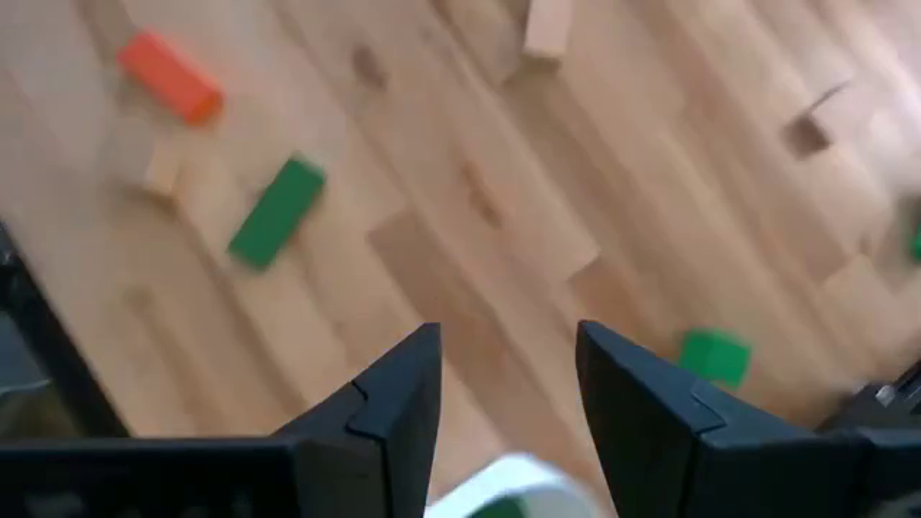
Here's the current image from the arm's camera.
Query: Could a parallel gripper set to 6.5 cm close around the green block at column 269, row 225?
Result: Yes
Query: Work out how long the green block at column 269, row 225 is. Answer in a sentence.
Result: I'd guess 7.6 cm.
Query: Please tell me the depth of the green block at column 269, row 225 as seen from the camera. Answer in a sentence.
Result: The depth is 30.1 cm.
